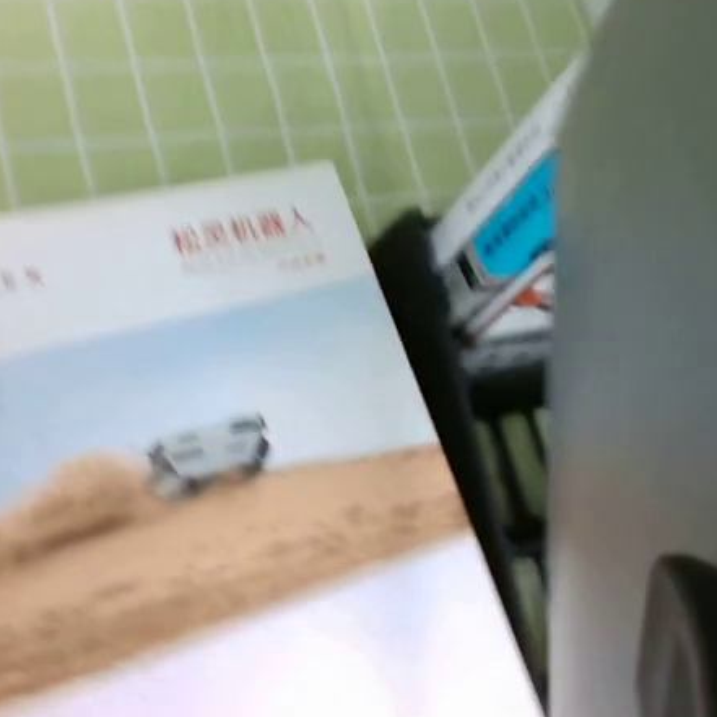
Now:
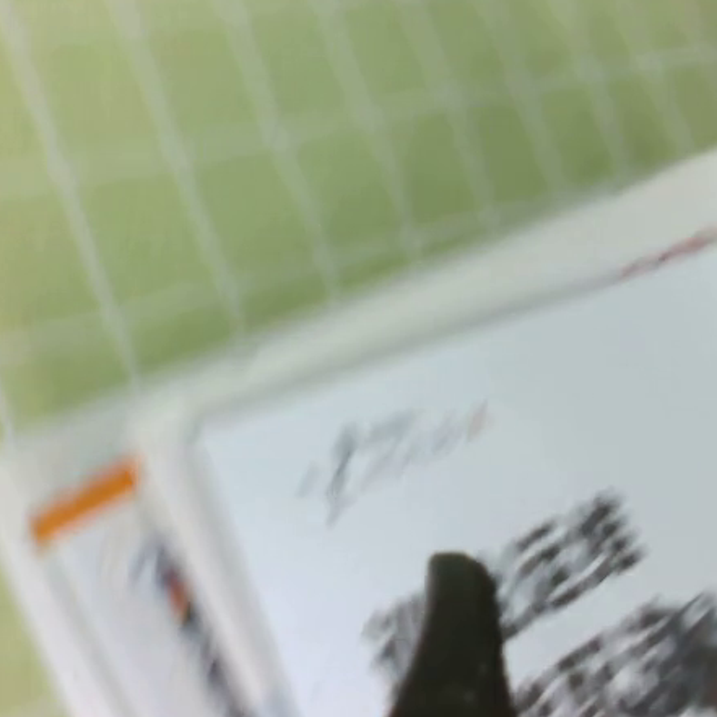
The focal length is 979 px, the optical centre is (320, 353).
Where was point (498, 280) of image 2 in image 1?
[122, 227]
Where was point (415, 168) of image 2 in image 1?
[175, 176]
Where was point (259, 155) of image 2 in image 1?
[58, 149]
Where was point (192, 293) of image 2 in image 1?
out of view
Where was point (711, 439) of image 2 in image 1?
[255, 350]
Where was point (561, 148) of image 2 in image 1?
hidden
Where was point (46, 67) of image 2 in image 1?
out of view
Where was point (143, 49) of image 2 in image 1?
out of view
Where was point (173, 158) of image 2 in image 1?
out of view
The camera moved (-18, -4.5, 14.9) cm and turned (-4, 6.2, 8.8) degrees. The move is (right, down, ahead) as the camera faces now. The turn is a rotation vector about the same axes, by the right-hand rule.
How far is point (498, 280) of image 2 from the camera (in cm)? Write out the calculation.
Match in image 1: (122, 227)
Lens distortion: small
Without the rotation = (122, 227) rotated by (4, -6.2, -8.8) degrees = (-17, 194)
Shift in x = -17 − 498 = -515 px
Pixels from centre = -17 − 320 = -337 px
Depth = (focal length × move right − pixels from centre × move ahead) / shift = (979 × (-18) − (-337) × 14.9) / (-515) = (-17622 − (-5021.3)) / (-515) = -12600.7 / (-515) = 24.5 cm
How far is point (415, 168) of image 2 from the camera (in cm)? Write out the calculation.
Match in image 1: (175, 176)
Lens distortion: small
Without the rotation = (175, 176) rotated by (4, -6.2, -8.8) degrees = (30, 133)
Shift in x = 30 − 415 = -385 px
Pixels from centre = 30 − 320 = -290 px
Depth = (focal length × move right − pixels from centre × move ahead) / shift = (979 × (-18) − (-290) × 14.9) / (-385) = (-17622 − (-4321)) / (-385) = -13301 / (-385) = 34.5 cm
